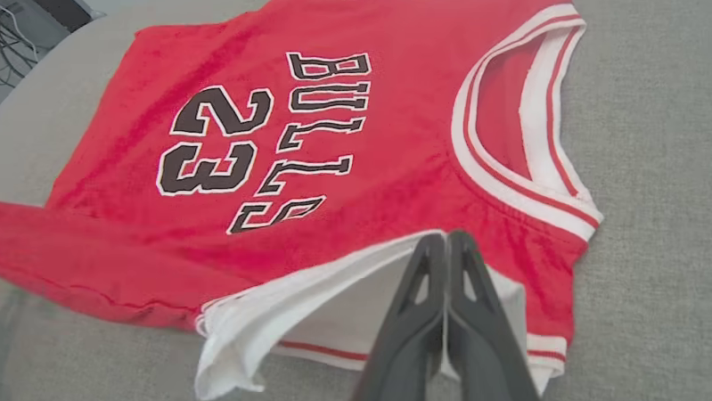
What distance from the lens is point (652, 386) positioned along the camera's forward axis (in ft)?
0.507

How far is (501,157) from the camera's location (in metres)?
0.227

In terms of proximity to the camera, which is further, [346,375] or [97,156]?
[97,156]

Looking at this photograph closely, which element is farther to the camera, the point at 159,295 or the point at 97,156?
the point at 97,156

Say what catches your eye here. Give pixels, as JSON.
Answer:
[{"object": "lifted sleeve", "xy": [298, 315]}]

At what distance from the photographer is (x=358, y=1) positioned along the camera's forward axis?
36.2 centimetres

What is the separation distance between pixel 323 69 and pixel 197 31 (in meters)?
0.171

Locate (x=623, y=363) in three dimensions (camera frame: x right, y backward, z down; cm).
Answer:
(10.9, -16.3, 6.8)

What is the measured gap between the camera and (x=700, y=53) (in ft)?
0.710

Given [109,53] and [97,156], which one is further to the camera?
[109,53]

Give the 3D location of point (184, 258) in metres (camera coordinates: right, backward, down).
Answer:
(-0.100, -0.282, 0.035)

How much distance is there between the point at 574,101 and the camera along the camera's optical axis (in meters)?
0.234

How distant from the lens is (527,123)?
0.232 metres

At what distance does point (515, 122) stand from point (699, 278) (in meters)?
0.121

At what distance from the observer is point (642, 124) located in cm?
20.9

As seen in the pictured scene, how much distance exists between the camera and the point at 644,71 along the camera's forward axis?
0.225 m

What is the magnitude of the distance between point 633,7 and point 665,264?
0.595ft

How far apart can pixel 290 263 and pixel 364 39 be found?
0.181m
